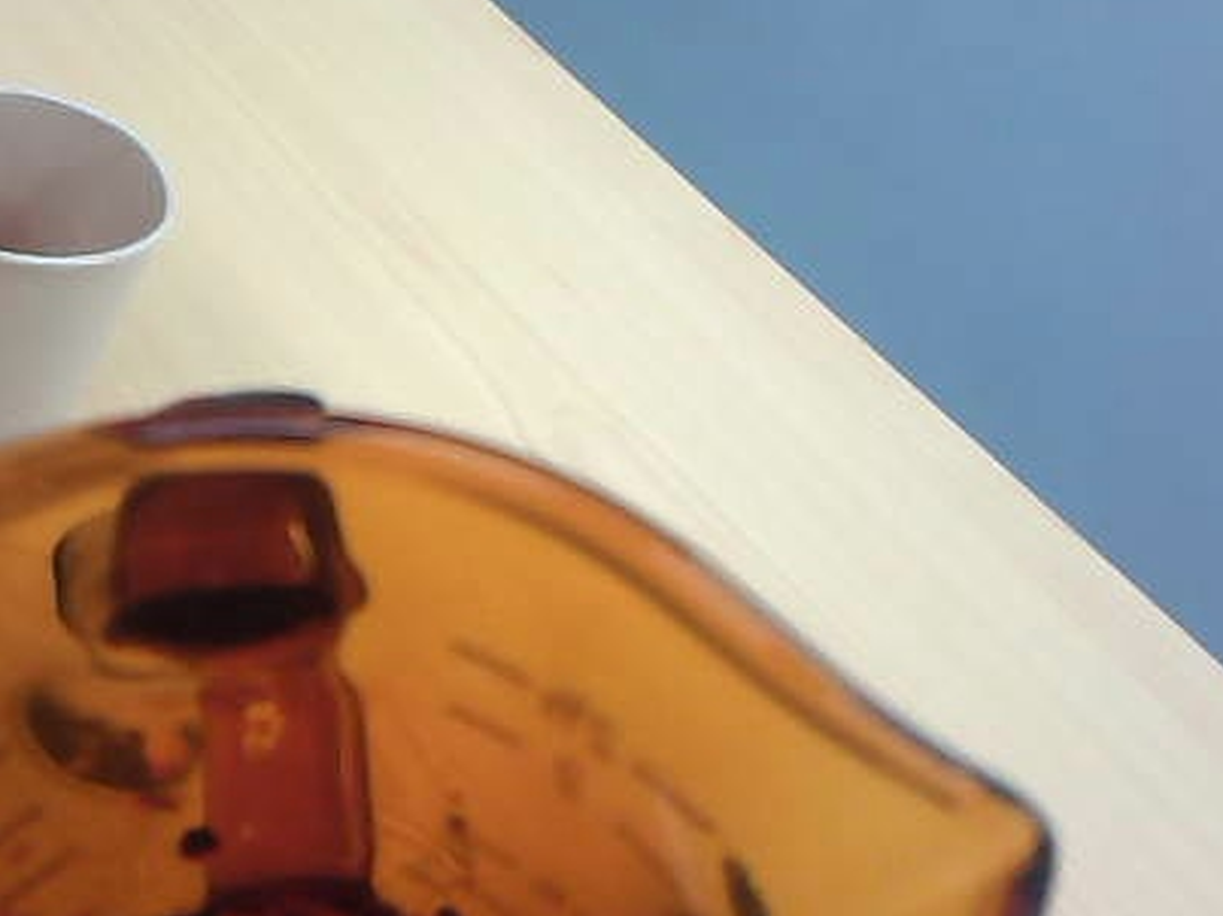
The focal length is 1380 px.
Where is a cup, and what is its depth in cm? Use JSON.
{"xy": [1, 277], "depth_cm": 33.4}
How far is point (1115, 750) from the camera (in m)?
0.495
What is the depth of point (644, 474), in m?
0.511
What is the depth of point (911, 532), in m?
0.546
